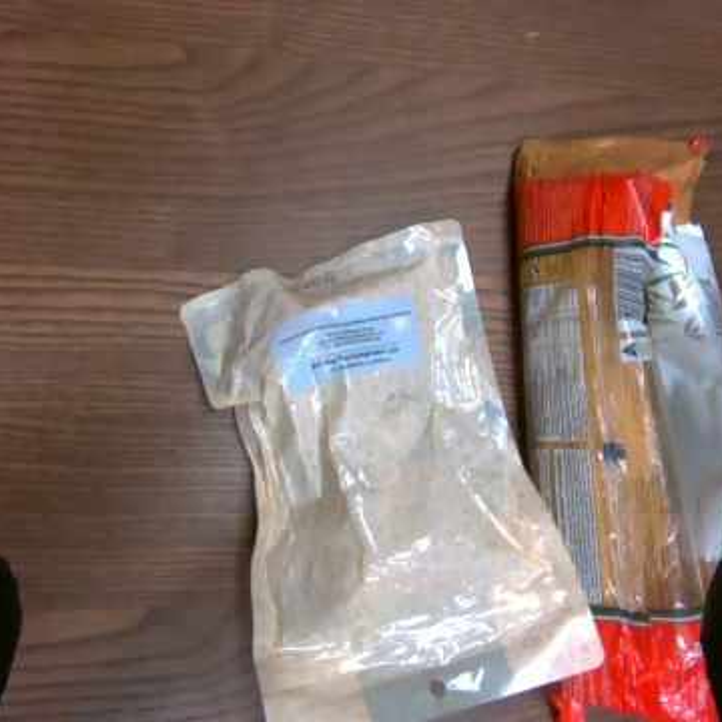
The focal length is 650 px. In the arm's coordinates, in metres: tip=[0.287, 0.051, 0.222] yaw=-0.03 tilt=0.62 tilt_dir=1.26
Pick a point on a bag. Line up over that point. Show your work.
Bag: at (420, 608)
Where the gripper would land: (257, 497)
Gap right in the picture: about 0.074 m
Gap up in the picture: about -0.049 m
Picture right, in the arm's axes = (cos(yaw), sin(yaw)) = (cos(-0.03), sin(-0.03)) = (1.000, -0.030)
Picture up, in the arm's axes = (-sin(yaw), cos(yaw)) = (0.030, 1.000)
Move = gap right * picture right + gap up * picture up = 0.074 * (1.000, -0.030) + (-0.049) * (0.030, 1.000) = (0.073, -0.051) m
Goal = tip + move = (0.287, 0.051) + (0.073, -0.051) = (0.360, 0.000) m
Length of the move = sqrt(0.073^2 + (-0.051)^2) = 0.089 m
Lined up already (within 0.02 m)? 0.089 >= 0.02, so no
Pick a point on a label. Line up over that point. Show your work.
Label: at (357, 337)
Where the gripper would land: (257, 497)
Gap right in the picture: about 0.045 m
Gap up in the picture: about 0.075 m
Picture right, in the arm's axes = (cos(yaw), sin(yaw)) = (cos(-0.03), sin(-0.03)) = (1.000, -0.030)
Picture up, in the arm's axes = (-sin(yaw), cos(yaw)) = (0.030, 1.000)
Move = gap right * picture right + gap up * picture up = 0.045 * (1.000, -0.030) + 0.075 * (0.030, 1.000) = (0.047, 0.074) m
Goal = tip + move = (0.287, 0.051) + (0.047, 0.074) = (0.334, 0.125) m
Length of the move = sqrt(0.047^2 + 0.074^2) = 0.088 m
Lined up already (within 0.02 m)? 0.088 >= 0.02, so no
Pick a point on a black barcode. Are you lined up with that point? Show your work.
Black barcode: at (630, 257)
Where the gripper would land: (257, 497)
Gap right in the picture: about 0.171 m
Gap up in the picture: about 0.114 m
Picture right, in the arm's axes = (cos(yaw), sin(yaw)) = (cos(-0.03), sin(-0.03)) = (1.000, -0.030)
Picture up, in the arm's axes = (-sin(yaw), cos(yaw)) = (0.030, 1.000)
Move = gap right * picture right + gap up * picture up = 0.171 * (1.000, -0.030) + 0.114 * (0.030, 1.000) = (0.174, 0.109) m
Goal = tip + move = (0.287, 0.051) + (0.174, 0.109) = (0.461, 0.160) m
Length of the move = sqrt(0.174^2 + 0.109^2) = 0.205 m
Lined up (within 0.02 m)? 0.205 >= 0.02, so no
